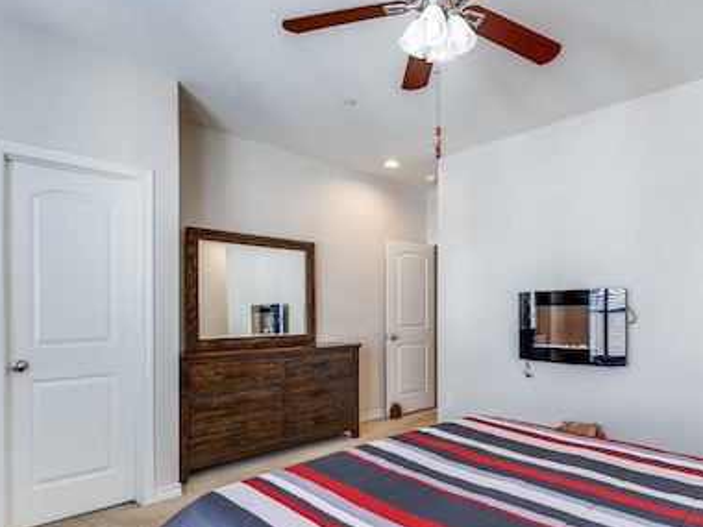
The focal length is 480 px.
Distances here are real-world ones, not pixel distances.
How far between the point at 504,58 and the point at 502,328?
6.80 ft

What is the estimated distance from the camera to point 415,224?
18.8ft

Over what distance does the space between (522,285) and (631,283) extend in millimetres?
885

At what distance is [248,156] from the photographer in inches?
178

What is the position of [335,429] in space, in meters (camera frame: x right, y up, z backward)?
(-0.11, -1.50, -4.25)

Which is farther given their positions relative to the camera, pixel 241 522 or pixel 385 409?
pixel 385 409

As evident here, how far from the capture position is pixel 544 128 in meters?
3.69

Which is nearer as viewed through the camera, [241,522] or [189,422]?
[241,522]

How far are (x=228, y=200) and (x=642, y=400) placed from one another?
3.62 metres

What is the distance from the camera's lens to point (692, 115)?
281 centimetres

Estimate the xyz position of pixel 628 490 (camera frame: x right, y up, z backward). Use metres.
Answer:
(0.86, -0.71, -1.29)

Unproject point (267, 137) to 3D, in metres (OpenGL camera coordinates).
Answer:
(-0.65, 1.04, -4.43)

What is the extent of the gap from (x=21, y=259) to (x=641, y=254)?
370 cm

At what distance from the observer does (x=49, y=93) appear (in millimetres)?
3093

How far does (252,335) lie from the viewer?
169 inches

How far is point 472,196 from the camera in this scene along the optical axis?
4241mm

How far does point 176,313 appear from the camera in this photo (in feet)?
11.1

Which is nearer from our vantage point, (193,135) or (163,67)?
(163,67)

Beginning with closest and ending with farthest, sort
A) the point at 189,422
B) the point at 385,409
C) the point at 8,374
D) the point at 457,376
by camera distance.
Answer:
the point at 8,374 < the point at 189,422 < the point at 457,376 < the point at 385,409

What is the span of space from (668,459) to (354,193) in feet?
13.3

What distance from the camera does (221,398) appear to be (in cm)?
365

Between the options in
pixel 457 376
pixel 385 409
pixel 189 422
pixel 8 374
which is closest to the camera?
pixel 8 374

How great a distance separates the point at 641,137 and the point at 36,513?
14.2 feet
